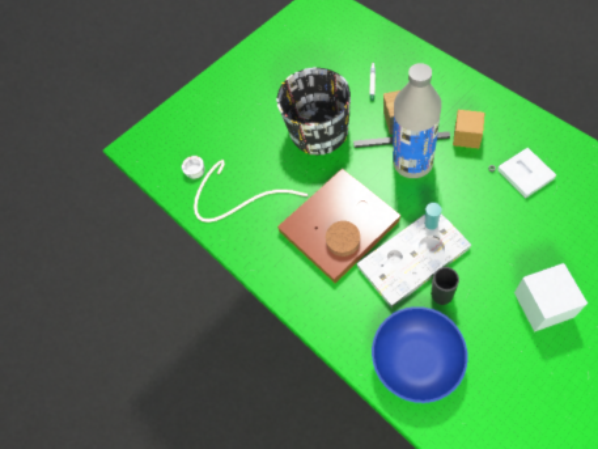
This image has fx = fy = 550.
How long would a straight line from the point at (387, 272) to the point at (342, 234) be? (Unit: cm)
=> 8.6
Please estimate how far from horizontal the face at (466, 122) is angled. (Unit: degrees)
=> 0
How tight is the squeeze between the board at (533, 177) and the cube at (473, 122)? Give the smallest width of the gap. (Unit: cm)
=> 4.8
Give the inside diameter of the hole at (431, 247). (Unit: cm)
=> 4.0
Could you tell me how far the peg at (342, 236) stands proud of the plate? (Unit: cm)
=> 1.4
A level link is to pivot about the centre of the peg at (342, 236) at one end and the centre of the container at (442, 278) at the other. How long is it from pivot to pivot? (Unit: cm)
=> 16.1
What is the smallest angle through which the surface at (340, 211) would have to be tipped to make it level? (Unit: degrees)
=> 0
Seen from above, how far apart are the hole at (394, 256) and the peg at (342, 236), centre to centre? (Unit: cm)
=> 7.9
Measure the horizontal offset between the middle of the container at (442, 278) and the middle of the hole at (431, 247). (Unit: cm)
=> 6.7
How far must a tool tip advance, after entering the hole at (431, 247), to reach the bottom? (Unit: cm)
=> 1.0
